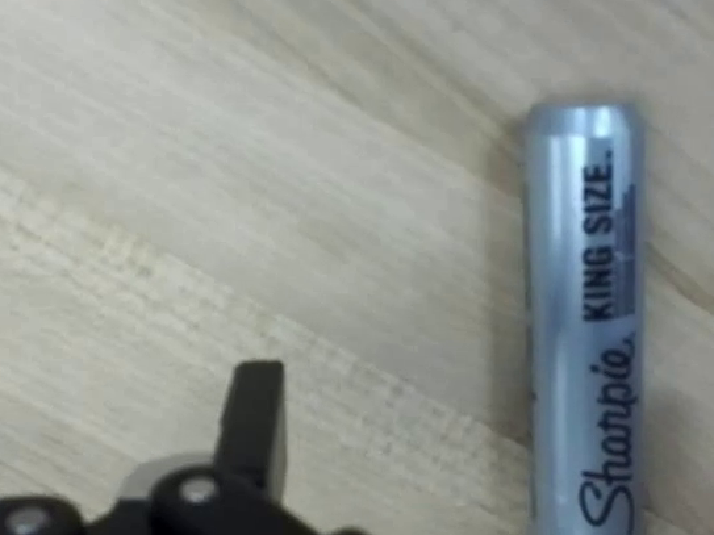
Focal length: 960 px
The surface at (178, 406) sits 0.191 meters from the camera.
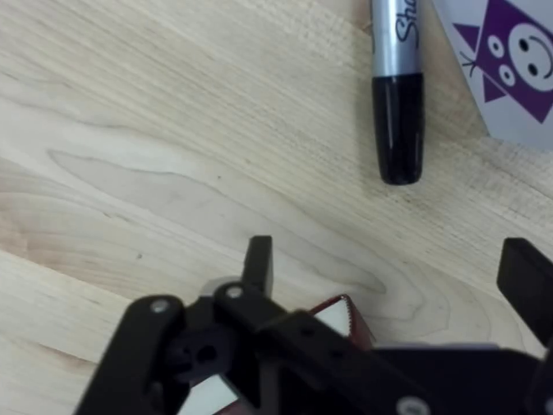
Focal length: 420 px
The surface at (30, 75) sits 0.188 meters from the camera.
